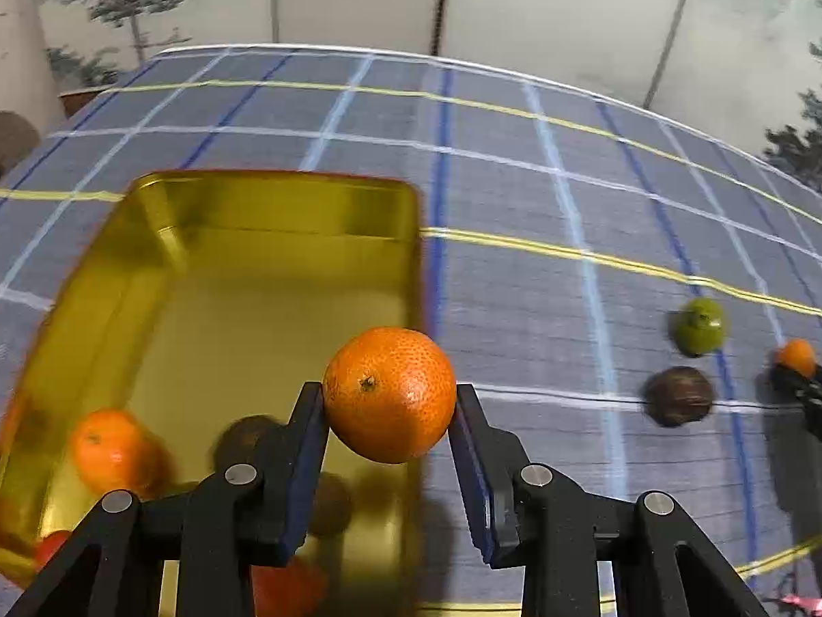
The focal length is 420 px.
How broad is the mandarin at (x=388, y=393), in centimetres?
~3.5 cm
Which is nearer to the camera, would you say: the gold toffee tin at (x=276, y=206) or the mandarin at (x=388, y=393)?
the mandarin
